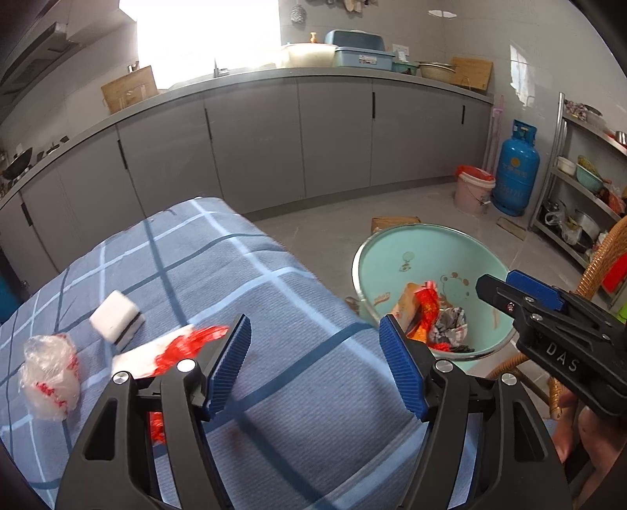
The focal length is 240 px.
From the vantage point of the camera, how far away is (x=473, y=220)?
1.232 m

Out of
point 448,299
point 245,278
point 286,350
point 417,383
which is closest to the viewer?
point 417,383

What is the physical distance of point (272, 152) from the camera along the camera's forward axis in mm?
1065

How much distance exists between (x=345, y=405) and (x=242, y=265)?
188 millimetres

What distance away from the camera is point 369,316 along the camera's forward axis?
0.224m

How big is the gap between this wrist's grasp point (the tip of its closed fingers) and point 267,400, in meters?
0.086

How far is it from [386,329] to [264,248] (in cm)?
22.6

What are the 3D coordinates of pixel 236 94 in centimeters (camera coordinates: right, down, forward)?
(-33.2, -70.3, 83.1)

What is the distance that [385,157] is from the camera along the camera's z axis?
1296mm

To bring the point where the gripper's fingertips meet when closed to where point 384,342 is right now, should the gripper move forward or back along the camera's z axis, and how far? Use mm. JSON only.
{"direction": "back", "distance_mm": 21}

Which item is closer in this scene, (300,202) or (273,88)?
(273,88)

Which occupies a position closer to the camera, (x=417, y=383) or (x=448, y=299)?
(x=417, y=383)

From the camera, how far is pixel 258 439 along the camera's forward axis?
0.134 meters

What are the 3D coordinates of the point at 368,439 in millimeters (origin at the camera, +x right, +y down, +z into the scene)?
(38, 124, 128)

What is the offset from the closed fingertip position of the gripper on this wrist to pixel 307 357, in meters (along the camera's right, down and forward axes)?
(-0.005, 0.045, 0.053)

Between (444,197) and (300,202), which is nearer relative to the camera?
(300,202)

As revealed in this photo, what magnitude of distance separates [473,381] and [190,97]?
1.155m

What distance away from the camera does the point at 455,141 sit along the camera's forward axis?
1.387 m

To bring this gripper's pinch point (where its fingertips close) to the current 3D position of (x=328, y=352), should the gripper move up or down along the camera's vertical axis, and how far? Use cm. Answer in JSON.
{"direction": "down", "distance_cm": 4.1}

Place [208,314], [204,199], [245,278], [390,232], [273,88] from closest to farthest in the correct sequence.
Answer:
[208,314] → [245,278] → [390,232] → [204,199] → [273,88]

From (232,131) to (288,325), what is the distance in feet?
3.319

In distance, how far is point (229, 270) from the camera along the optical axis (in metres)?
0.269

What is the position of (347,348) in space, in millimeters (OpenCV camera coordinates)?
(27, 73, 186)

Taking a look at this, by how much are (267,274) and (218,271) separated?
6.3 centimetres

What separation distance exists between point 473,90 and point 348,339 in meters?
2.223

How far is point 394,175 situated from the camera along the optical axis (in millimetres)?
1397

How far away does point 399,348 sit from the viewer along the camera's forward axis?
8.8cm
